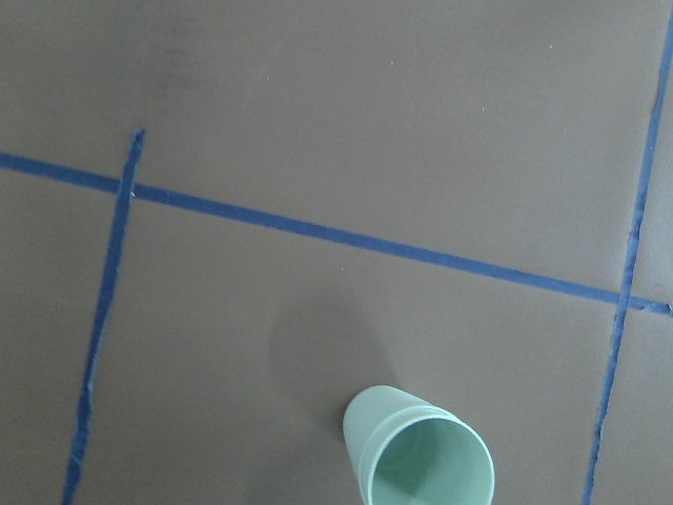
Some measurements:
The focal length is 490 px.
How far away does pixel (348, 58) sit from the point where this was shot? about 357 mm
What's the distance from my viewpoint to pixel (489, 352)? about 384 mm
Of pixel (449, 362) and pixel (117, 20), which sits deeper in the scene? pixel (449, 362)
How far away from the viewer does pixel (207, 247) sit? about 337 mm
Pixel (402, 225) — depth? about 368 mm
